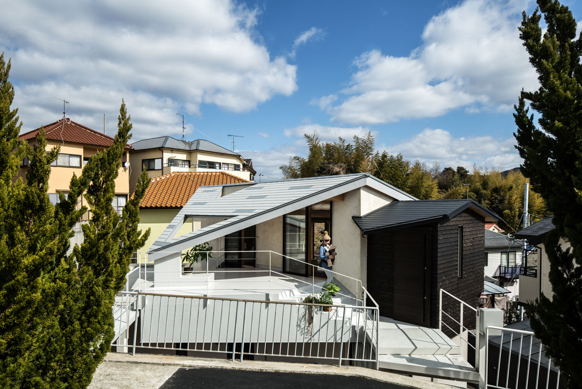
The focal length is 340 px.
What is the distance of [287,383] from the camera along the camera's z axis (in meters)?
5.62

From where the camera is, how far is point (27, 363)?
3523 mm

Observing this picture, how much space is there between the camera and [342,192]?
10.3 meters

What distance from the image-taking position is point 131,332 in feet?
30.7

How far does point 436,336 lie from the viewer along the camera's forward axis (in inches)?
319

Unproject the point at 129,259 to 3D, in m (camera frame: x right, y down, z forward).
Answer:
(-2.31, 0.93, 4.89)

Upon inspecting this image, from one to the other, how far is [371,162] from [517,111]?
2744cm

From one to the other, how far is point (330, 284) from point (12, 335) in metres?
7.22

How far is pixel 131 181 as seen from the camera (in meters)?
30.3

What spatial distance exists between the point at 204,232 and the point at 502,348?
828cm

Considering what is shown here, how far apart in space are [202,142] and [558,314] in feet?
124

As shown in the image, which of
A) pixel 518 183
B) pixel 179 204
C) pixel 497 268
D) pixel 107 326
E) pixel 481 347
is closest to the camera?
pixel 107 326

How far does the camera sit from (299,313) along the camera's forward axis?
8.43 m

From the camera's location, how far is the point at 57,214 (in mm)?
3891

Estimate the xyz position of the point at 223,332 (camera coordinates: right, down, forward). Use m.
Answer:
(-1.64, 3.35, 8.32)

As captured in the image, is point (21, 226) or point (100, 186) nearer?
point (21, 226)

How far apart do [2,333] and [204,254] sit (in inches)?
311

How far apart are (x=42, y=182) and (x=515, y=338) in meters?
11.1

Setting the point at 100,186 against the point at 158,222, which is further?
the point at 158,222

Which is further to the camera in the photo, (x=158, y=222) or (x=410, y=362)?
(x=158, y=222)

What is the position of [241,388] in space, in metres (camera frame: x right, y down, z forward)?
(-0.78, 3.05, 5.38)

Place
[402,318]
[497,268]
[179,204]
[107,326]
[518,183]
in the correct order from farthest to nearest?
[518,183], [497,268], [179,204], [402,318], [107,326]

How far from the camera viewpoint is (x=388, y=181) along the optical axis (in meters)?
28.3
